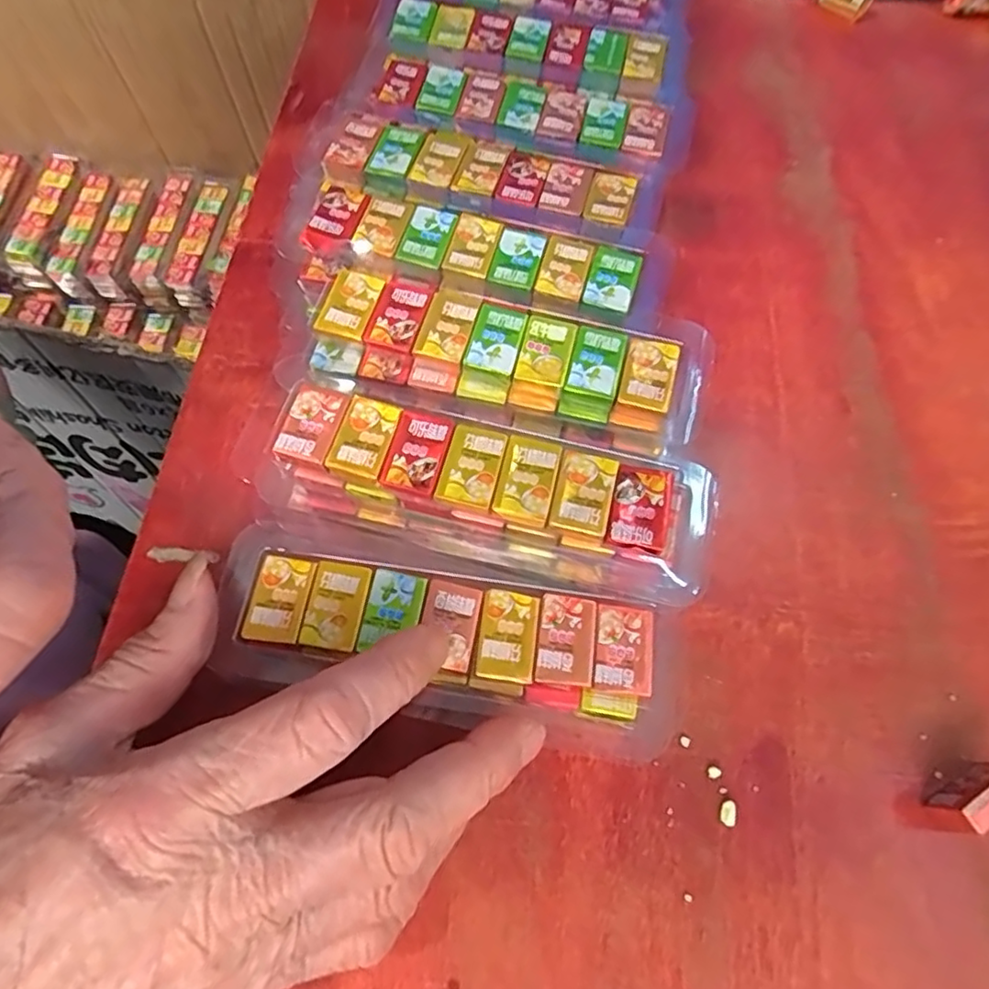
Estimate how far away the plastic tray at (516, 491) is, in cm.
20.1
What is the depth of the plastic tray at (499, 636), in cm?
18.6
